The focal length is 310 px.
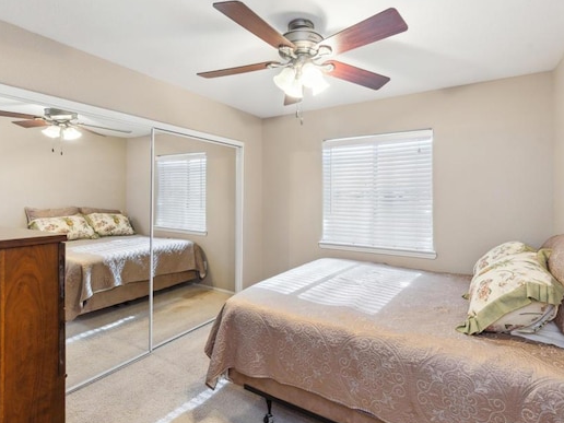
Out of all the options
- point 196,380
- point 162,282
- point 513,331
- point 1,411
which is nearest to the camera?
point 1,411

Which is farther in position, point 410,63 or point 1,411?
point 410,63

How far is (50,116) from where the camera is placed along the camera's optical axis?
214 centimetres

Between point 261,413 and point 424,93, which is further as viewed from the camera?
point 424,93

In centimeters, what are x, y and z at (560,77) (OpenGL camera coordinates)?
(212, 102, -233)

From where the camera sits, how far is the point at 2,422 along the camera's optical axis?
1.04 metres

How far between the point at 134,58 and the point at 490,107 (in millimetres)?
3015

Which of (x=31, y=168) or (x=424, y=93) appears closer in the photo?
(x=31, y=168)

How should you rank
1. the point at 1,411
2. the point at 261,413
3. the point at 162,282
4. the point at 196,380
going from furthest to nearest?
1. the point at 162,282
2. the point at 196,380
3. the point at 261,413
4. the point at 1,411

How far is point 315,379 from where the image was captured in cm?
162

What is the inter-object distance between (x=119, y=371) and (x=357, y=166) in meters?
2.96

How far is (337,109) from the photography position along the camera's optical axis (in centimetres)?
352

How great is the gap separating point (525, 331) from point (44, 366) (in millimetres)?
2080

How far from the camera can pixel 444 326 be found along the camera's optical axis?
1594 mm

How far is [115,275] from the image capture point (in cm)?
268

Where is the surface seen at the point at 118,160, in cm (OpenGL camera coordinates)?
(-138, 43, -261)

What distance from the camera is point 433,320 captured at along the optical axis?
5.49 feet

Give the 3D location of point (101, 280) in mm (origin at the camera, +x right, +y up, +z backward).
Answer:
(-1522, -584, -2577)

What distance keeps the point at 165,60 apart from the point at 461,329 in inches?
106

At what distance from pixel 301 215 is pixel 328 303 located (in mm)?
1929

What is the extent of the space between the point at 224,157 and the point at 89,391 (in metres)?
2.52

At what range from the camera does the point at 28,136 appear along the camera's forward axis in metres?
2.09

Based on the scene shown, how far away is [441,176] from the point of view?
9.69 feet
